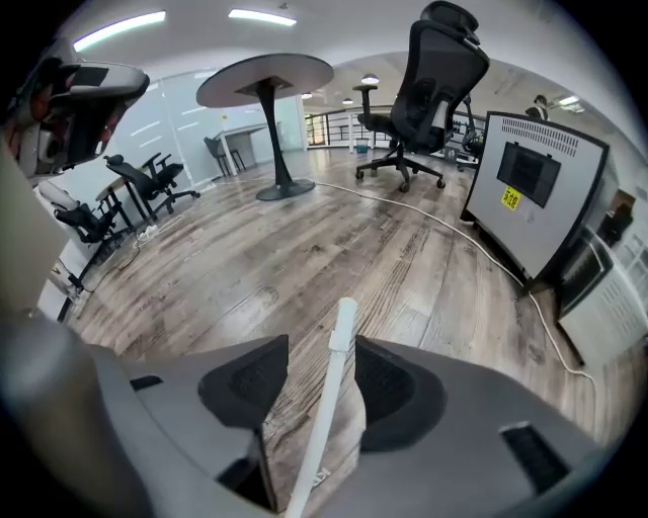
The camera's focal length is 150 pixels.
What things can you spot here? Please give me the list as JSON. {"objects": ["gripper jaws", "white stick-like object", "round pedestal table", "office chairs", "white cable", "grey panel with a yellow label", "ceiling lights", "wood-look floor"]}
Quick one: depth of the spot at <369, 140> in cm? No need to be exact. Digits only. 285
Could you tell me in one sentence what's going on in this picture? A gripper holds a slim white stick-like object near the camera, with a bright office behind it that has wood-look flooring, chairs, tables and a cable running across the floor.
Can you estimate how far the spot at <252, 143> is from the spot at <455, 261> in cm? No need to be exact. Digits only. 391
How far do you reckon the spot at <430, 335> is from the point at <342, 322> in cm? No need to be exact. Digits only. 22
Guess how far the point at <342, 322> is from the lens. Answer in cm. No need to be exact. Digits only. 19
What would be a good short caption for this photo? A gripper with a slim white object in a bright office.
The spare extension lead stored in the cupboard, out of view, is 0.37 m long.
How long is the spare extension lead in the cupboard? 0.37 m
